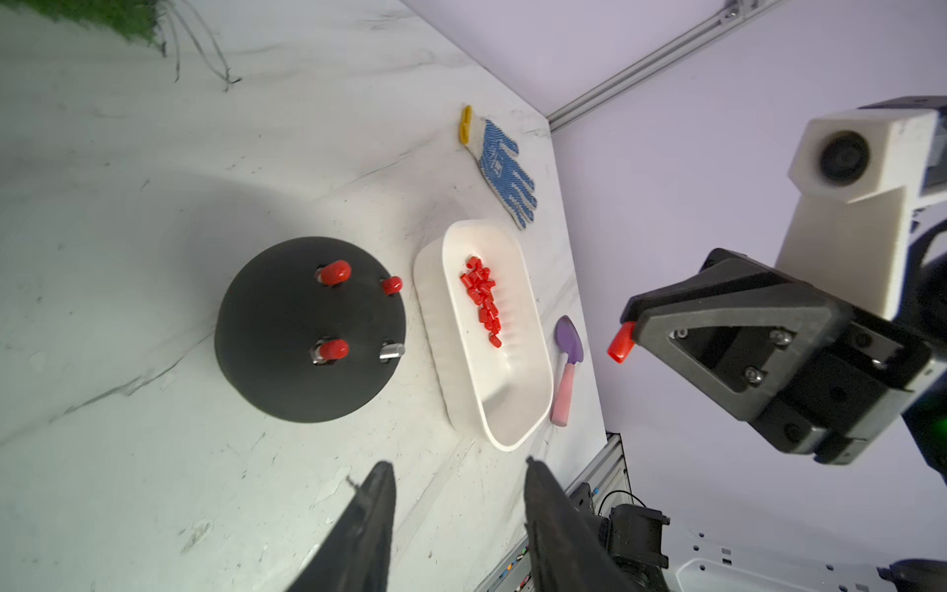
left/right distance from the fingertips to the black dome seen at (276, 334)
Options: 10 centimeters to the left | 10 centimeters to the right
10 centimeters to the left
How far ahead of your fingertips is the black dome, counting only the way the gripper faces?
Options: 9 centimeters | 4 centimeters
9 centimeters
